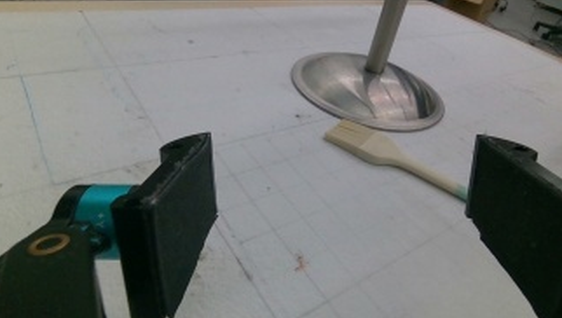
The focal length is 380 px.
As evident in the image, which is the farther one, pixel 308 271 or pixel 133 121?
pixel 133 121

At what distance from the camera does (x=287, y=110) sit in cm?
30.6

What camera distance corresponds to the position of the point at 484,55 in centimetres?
50.6

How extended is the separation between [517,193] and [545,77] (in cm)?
50.7

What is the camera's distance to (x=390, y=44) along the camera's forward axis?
32.7 cm

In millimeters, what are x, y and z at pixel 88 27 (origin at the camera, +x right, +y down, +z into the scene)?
(-186, -128, 372)

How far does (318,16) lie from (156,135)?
341 mm

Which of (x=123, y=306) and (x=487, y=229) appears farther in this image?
(x=123, y=306)

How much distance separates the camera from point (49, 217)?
0.639 feet

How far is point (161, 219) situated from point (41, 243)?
0.062 ft

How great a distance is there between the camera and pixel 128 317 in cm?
16.2

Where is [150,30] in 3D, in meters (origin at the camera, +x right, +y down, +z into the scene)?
(-0.132, -0.131, 0.388)

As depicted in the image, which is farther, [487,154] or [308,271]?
[308,271]

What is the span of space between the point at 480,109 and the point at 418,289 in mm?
248

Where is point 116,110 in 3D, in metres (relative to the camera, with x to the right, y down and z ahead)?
(-0.115, -0.034, 0.271)

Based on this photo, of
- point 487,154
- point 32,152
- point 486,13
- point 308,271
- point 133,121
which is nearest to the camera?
point 487,154

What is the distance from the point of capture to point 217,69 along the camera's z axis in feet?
1.13

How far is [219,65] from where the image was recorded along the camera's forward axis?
34.9 centimetres

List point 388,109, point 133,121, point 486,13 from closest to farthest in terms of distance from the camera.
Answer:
point 133,121, point 388,109, point 486,13

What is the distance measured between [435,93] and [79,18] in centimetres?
36.5

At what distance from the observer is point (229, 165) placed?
0.24 m

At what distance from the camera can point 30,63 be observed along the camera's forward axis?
0.30m

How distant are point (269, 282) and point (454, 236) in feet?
0.38
